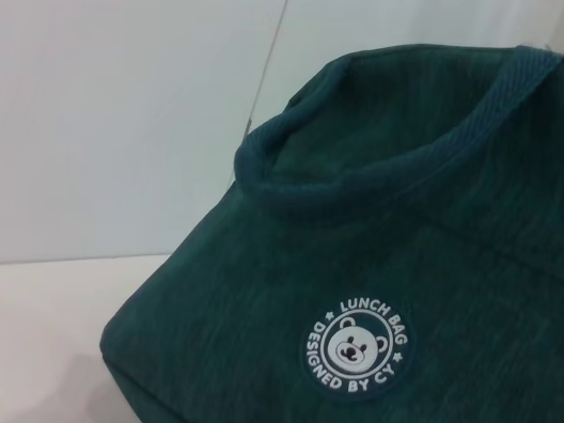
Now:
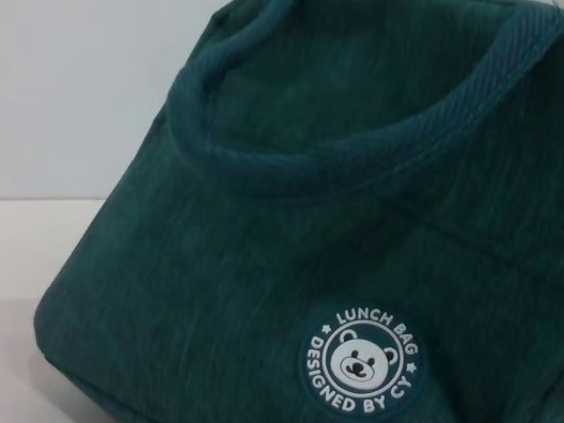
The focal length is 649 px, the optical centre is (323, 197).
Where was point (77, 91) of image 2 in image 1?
[87, 152]
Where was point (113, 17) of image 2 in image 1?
[122, 81]
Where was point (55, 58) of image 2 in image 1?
[65, 122]
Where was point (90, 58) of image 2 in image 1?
[99, 120]
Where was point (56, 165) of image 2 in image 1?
[65, 223]
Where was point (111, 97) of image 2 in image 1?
[119, 156]
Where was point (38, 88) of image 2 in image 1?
[50, 151]
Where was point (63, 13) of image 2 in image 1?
[74, 80]
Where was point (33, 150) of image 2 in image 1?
[44, 210]
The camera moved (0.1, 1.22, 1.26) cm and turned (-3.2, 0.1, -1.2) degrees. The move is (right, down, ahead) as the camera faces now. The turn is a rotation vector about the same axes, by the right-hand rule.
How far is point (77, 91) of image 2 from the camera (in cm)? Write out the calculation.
In image 1: (87, 152)
Lens distortion: small
With the camera's turn undone = (87, 152) rotated by (3.2, -0.1, 1.2) degrees = (86, 110)
Parallax in y = 110 - 91 = 19 px
Pixels from centre = 110 - 197 = -87 px
Depth = (focal length · move down - pixels from centre · move ahead) / parallax = (649 · 1.22 - (-87) · 1.26) / 19 = (791.78 - (-109.62)) / 19 = 901.4 / 19 = 47.4 cm
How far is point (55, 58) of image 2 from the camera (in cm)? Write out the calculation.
In image 1: (65, 122)
Lens distortion: small
With the camera's turn undone = (65, 122) rotated by (3.2, -0.1, 1.2) degrees = (64, 79)
Parallax in y = 79 - 58 = 21 px
Pixels from centre = 79 - 197 = -118 px
Depth = (focal length · move down - pixels from centre · move ahead) / parallax = (649 · 1.22 - (-118) · 1.26) / 21 = (791.78 - (-148.68)) / 21 = 940.46 / 21 = 44.8 cm
